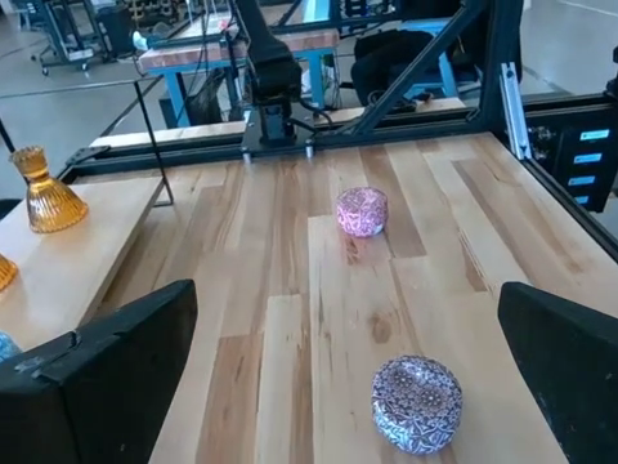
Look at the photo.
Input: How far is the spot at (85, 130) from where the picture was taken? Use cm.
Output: 325.4cm
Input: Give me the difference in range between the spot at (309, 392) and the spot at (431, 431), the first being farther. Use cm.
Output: 7.4cm
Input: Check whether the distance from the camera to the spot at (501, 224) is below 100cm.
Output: yes
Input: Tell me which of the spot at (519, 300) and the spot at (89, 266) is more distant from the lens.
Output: the spot at (89, 266)
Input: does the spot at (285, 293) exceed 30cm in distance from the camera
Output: yes
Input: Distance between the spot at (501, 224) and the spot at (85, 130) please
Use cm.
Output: 347.8cm
